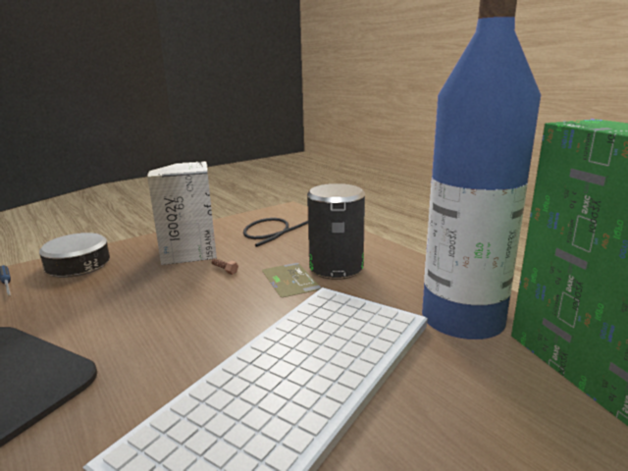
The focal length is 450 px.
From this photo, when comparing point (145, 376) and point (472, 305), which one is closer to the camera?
point (145, 376)

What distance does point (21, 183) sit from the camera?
0.40 meters

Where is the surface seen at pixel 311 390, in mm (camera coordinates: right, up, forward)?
(-2, -126, 368)

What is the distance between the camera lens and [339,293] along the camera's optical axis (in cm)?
52.1

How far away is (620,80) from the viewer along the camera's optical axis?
232.3 cm

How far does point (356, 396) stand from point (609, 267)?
0.711 ft

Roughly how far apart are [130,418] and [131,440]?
0.05 metres

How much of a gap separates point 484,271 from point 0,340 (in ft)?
1.58

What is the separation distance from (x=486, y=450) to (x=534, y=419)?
0.184ft

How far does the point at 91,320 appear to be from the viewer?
0.51m

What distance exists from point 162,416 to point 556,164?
0.37m

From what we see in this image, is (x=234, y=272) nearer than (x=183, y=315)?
No

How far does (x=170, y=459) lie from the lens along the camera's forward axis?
1.000 ft

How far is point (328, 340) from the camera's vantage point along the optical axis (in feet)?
1.41

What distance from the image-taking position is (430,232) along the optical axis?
0.46 metres

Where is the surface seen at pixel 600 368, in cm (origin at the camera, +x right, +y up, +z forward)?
(22.8, -10.6, 36.1)

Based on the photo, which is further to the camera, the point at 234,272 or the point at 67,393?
the point at 234,272

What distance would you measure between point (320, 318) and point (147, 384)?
17.4 centimetres

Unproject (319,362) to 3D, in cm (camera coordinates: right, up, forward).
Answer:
(0.5, -11.2, 39.9)

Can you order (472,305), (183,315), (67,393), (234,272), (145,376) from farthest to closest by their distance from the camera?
(234,272), (183,315), (472,305), (145,376), (67,393)

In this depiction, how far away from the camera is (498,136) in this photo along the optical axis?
1.255ft

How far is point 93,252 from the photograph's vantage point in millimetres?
616

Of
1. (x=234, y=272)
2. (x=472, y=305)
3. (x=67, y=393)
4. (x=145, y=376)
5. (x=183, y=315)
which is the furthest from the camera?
(x=234, y=272)
